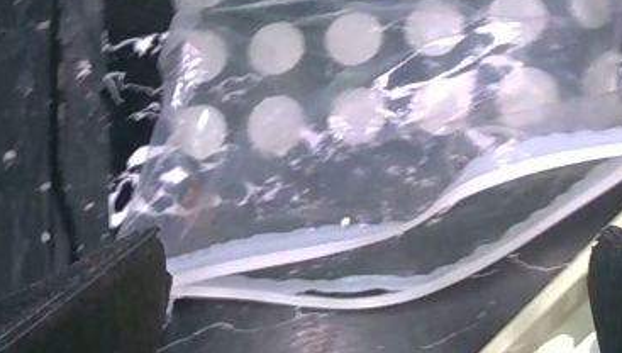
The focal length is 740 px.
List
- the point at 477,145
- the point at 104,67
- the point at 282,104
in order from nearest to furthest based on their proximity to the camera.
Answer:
1. the point at 477,145
2. the point at 282,104
3. the point at 104,67

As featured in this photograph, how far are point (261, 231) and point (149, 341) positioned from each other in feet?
0.712

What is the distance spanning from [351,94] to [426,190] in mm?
63

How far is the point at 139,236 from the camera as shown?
0.142m

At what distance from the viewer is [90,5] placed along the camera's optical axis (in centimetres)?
42.9

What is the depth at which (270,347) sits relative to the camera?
1.130 feet

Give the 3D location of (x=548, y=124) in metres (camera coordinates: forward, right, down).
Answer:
(0.336, 0.112, -0.024)

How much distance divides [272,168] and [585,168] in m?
0.159

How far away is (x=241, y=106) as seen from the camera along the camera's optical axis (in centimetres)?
38.1

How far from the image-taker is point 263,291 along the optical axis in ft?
1.141

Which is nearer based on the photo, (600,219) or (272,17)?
(600,219)

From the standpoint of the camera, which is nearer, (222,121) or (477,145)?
(477,145)

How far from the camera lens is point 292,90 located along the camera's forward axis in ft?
1.234

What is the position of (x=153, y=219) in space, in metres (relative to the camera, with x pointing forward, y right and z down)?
(0.377, -0.077, 0.021)

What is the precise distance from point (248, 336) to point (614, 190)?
0.181 metres

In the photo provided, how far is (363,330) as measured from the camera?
1.099 ft

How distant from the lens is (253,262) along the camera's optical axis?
27.8 cm

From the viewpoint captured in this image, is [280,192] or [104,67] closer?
[280,192]

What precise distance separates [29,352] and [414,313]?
25.3cm

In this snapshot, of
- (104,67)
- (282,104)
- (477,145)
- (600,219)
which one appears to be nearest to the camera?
(600,219)

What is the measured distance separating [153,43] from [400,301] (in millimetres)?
195

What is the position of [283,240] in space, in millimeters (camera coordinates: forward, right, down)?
(270, -9, 23)

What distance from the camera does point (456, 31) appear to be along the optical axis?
1.182ft
